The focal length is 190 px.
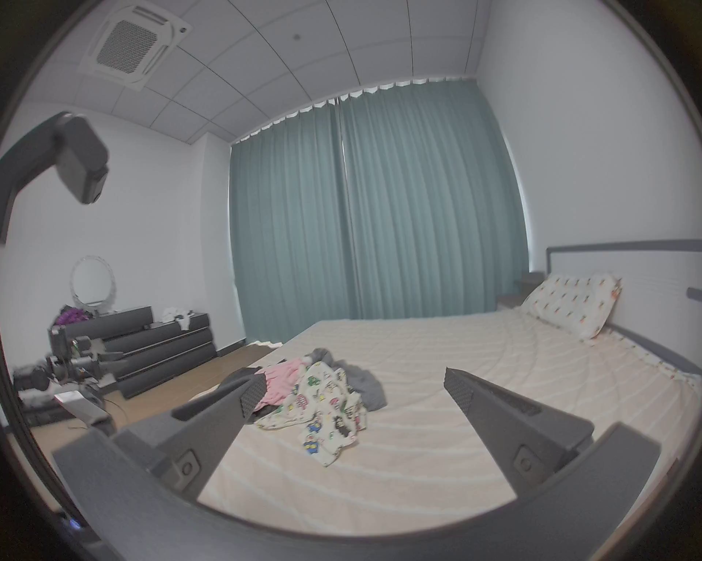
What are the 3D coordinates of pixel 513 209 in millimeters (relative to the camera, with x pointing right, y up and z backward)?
(1504, 655, -1344)

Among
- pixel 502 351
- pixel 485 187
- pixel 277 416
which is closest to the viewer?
pixel 277 416

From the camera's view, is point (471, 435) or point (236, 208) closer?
point (471, 435)

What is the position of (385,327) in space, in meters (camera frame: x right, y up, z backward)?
(0.244, -0.329, -1.306)

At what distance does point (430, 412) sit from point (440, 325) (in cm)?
79.1

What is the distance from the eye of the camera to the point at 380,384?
0.605 m

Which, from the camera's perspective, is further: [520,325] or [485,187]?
[485,187]

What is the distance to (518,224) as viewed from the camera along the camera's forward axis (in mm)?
1348

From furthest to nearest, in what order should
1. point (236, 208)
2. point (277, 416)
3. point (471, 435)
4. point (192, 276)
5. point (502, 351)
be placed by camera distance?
point (236, 208), point (192, 276), point (502, 351), point (277, 416), point (471, 435)

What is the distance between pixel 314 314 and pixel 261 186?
5.470ft

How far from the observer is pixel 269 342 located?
2.222m

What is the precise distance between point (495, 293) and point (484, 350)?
3.588ft

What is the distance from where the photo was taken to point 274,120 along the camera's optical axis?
1898 mm

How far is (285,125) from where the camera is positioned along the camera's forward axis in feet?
6.176

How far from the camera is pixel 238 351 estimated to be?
6.935 ft

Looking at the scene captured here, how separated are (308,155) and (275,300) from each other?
5.571 feet

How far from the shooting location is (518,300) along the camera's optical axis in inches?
49.68

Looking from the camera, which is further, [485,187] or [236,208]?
[236,208]

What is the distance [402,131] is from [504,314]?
1868mm

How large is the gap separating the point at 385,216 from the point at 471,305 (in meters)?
1.140

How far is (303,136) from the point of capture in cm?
182.6

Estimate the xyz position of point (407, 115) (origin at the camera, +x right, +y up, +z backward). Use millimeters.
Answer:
(583, 1679, -1507)

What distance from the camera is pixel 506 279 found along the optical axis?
1467 mm
